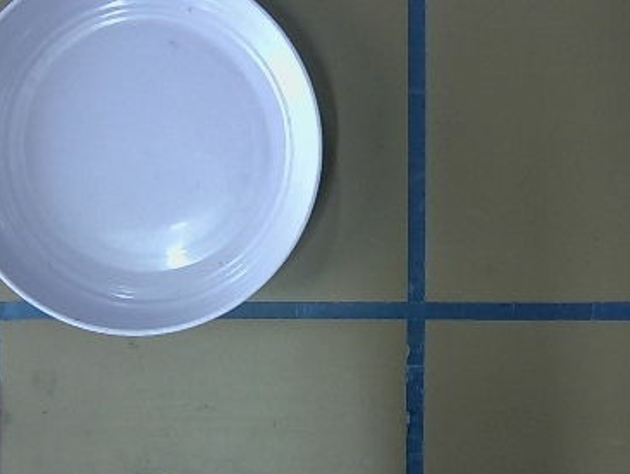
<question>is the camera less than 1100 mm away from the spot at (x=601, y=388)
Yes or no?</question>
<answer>yes</answer>
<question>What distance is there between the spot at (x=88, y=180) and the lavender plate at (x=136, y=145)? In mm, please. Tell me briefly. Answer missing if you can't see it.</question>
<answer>Somewhere around 33 mm.</answer>
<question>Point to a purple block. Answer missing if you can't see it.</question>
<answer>missing</answer>
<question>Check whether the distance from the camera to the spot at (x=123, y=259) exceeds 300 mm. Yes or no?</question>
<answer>yes</answer>
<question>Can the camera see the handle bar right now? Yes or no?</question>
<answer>no</answer>
